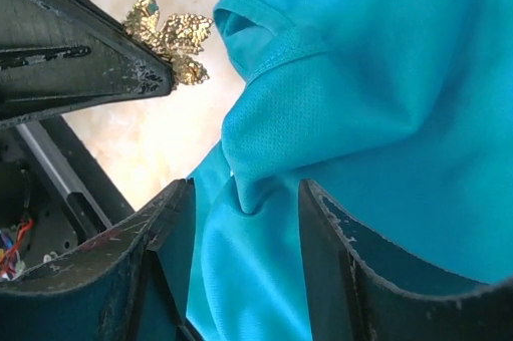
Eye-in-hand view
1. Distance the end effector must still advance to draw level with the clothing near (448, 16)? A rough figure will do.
Estimated 9 cm.
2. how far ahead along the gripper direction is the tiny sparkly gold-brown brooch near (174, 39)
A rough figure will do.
Roughly 6 cm ahead of the tips.
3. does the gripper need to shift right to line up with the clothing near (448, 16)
Yes
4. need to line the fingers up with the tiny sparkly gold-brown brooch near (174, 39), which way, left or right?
Easy: left.
